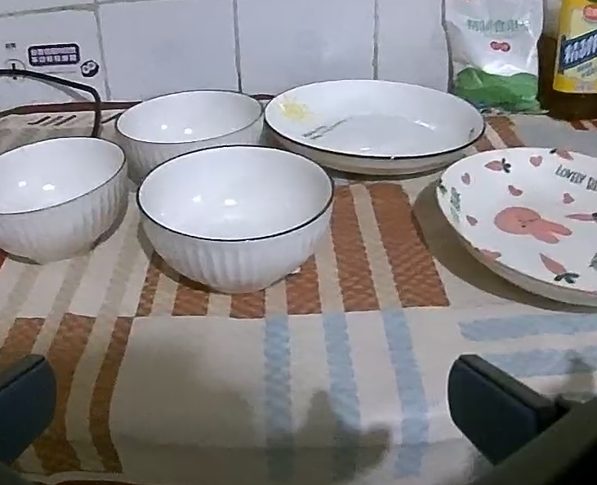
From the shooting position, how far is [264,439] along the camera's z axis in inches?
11.23

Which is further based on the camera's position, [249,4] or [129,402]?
[249,4]

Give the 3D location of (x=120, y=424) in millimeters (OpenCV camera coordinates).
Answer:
(-87, 91, 284)

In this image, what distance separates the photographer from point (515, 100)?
617mm

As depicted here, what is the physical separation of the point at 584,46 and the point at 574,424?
60.8 cm

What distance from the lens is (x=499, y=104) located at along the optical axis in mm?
623

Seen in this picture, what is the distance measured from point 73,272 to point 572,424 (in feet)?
1.18

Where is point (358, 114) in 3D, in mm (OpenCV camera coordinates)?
(62, -129, 607)

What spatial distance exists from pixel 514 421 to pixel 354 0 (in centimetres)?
58.5

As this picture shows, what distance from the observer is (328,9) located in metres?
0.62

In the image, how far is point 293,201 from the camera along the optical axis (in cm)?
39.8

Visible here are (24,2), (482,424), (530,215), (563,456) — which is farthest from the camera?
(24,2)

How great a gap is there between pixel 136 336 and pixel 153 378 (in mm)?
37

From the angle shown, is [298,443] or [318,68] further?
[318,68]

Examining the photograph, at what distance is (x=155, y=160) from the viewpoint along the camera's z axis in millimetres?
431

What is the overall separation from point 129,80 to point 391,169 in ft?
1.10

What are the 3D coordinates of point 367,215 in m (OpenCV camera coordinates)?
(0.051, -0.020, 0.447)

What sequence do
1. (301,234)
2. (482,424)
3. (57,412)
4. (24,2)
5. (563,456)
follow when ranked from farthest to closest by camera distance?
(24,2)
(301,234)
(57,412)
(482,424)
(563,456)

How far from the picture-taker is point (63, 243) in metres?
0.38

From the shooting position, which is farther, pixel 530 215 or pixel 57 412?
pixel 530 215

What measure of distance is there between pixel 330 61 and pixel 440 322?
1.294ft

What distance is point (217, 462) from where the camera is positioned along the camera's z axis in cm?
28.8

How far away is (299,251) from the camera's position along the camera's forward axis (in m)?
0.34
